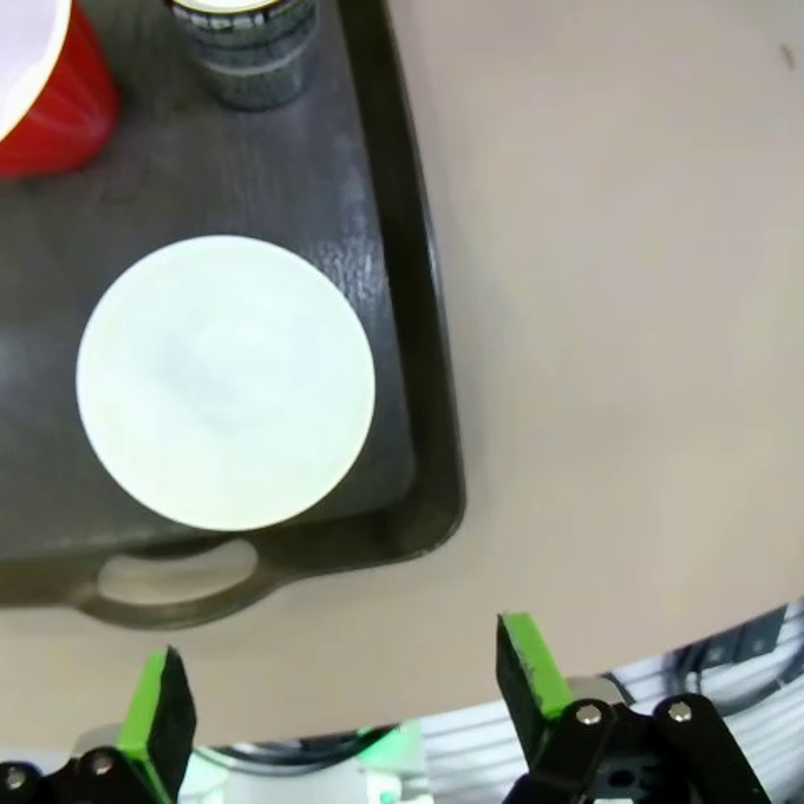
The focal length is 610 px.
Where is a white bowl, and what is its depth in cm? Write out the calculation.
Location: (228, 377)
Opposite edges: (77, 383), (374, 383)
Size in the image = 374 - 77 = 297 px
True size ≈ 11.3 cm
Distance = focal length * true size / size in the image = 610 * 11.3 / 297 = 23.2 cm
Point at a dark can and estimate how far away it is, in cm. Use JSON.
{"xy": [252, 46], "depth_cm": 16.9}
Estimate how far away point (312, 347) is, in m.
0.223
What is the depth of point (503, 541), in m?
0.298
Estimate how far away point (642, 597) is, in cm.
30.7
